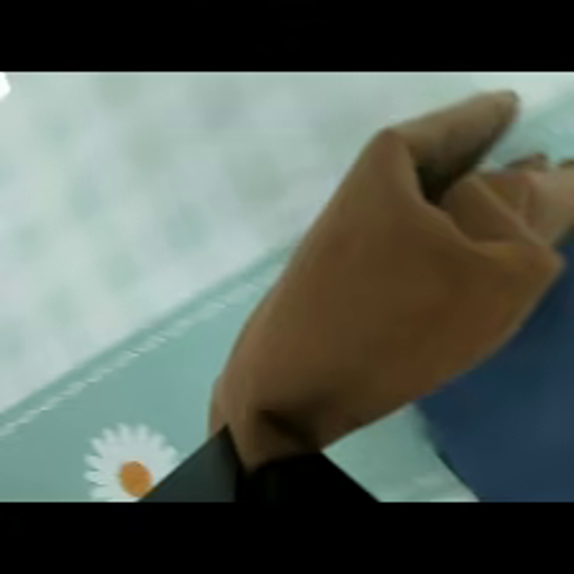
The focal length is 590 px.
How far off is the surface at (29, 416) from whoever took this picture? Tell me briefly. 64.5cm.
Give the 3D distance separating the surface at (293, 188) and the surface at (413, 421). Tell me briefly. Close to 22.8cm.
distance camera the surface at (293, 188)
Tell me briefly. About 51.1cm from the camera.
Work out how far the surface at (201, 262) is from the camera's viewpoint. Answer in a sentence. I'd say 55.1cm.
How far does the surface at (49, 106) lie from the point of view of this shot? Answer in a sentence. It's roughly 57.6cm from the lens.
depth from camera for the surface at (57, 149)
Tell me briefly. 58.1cm.
